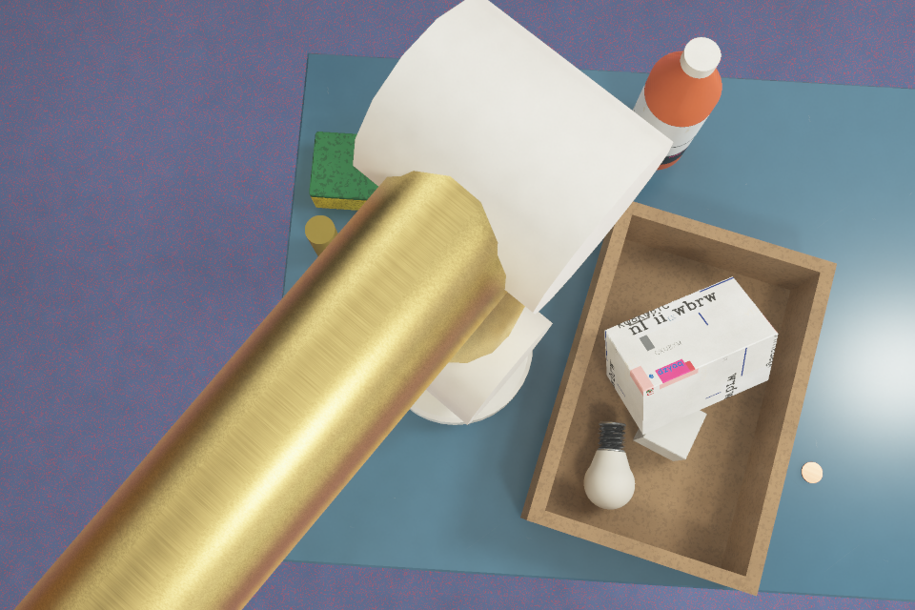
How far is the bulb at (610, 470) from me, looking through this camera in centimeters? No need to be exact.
78 cm from the camera.

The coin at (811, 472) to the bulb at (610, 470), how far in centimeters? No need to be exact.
Around 20 cm.

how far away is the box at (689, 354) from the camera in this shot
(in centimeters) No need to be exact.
Somewhere near 73 cm.

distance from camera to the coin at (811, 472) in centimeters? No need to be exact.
Roughly 83 cm.

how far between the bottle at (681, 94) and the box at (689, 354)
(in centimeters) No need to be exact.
It's about 22 cm.

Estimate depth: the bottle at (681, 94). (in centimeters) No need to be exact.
Roughly 75 cm.

